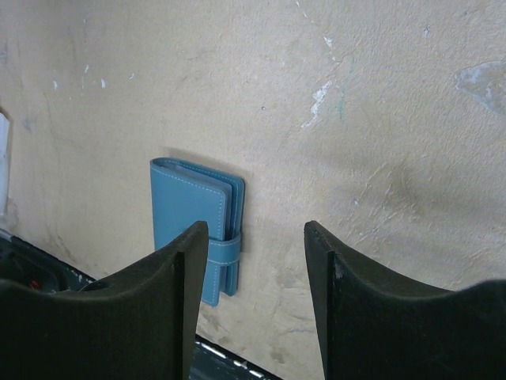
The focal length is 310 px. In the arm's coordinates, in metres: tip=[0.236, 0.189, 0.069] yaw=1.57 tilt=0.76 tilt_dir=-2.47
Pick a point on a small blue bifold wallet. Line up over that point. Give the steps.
Small blue bifold wallet: at (190, 193)
Going straight down, the gripper lands at: (303, 193)
Error right in the image ≈ -0.075 m
Error up in the image ≈ -0.006 m
Image right, in the arm's axes = (cos(yaw), sin(yaw)) = (cos(1.57), sin(1.57)) = (0.001, 1.000)
Image up, in the arm's axes = (-sin(yaw), cos(yaw)) = (-1.000, 0.001)
Move = error right · image right + error up · image up = -0.075 · (0.001, 1.000) + (-0.006) · (-1.000, 0.001) = (0.006, -0.075) m
Target = tip + move = (0.236, 0.189) + (0.006, -0.075) = (0.242, 0.114) m
Distance to move = √(0.006² + (-0.075)²) = 0.075 m
Lined up to begin with (within 0.02 m)? 0.075 ≥ 0.02, so no
